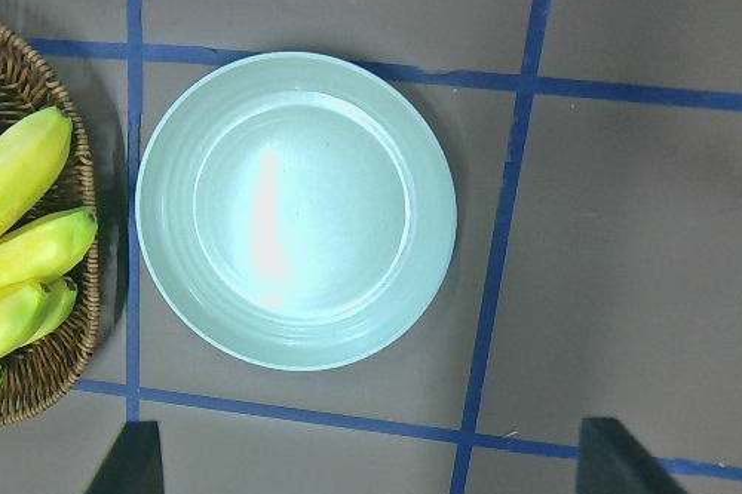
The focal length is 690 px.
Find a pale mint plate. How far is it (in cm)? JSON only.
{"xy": [296, 196], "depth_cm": 43.4}
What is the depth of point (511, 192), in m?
0.424
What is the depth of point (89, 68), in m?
0.436
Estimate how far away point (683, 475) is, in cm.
46.2
